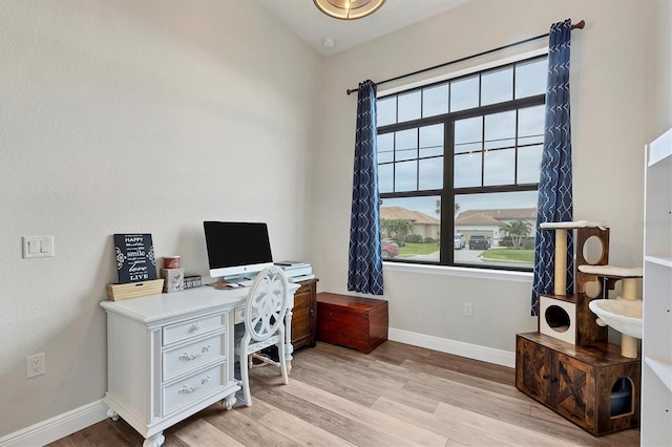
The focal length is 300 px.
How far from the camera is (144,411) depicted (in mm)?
1547

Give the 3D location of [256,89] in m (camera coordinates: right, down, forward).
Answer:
(-0.74, -1.25, 2.79)

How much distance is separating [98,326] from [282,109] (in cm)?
238

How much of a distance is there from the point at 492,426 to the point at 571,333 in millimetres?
811

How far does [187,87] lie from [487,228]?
9.09ft

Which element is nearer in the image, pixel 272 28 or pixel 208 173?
pixel 208 173

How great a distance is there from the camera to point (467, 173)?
9.32ft

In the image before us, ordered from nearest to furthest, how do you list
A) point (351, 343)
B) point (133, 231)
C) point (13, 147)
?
1. point (13, 147)
2. point (133, 231)
3. point (351, 343)

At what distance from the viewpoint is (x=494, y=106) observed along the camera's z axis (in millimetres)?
2693

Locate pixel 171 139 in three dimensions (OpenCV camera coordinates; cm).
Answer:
(-118, -61, 215)

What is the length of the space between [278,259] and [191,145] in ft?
4.47

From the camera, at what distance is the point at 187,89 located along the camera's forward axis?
224 centimetres

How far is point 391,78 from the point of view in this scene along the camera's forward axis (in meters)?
3.11

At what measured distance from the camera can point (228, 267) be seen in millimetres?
2305

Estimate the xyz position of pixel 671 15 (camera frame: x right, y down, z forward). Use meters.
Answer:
(1.97, -1.22, 1.76)

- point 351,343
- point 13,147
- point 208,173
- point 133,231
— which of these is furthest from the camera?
point 351,343

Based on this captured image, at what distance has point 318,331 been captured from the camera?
3.06m

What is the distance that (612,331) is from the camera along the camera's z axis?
2113mm

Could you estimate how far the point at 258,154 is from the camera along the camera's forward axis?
9.29 feet

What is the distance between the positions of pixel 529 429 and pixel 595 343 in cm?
73

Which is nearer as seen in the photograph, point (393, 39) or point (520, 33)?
point (520, 33)

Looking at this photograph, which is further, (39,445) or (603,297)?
(603,297)

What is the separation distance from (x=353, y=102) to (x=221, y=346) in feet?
8.99
